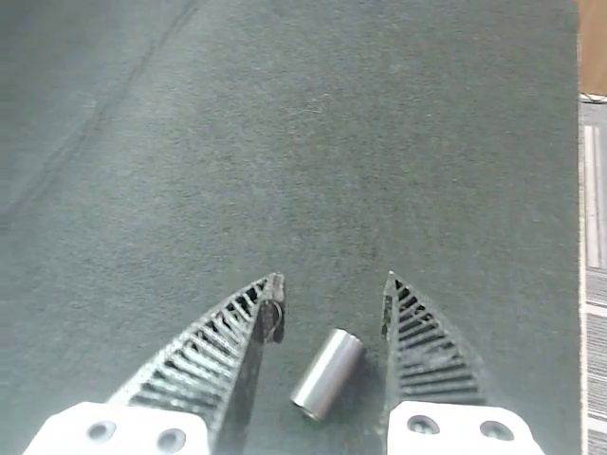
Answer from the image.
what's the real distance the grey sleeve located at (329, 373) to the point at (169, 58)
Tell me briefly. Just about 25.8 cm.
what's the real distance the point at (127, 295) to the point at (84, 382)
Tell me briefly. Just about 4.2 cm.
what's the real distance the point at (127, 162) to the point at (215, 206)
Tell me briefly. Just about 6.8 cm.
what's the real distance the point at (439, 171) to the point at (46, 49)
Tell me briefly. Just about 31.3 cm.
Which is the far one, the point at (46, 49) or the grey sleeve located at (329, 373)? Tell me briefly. The point at (46, 49) is deeper.
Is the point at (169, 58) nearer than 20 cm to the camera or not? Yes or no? no
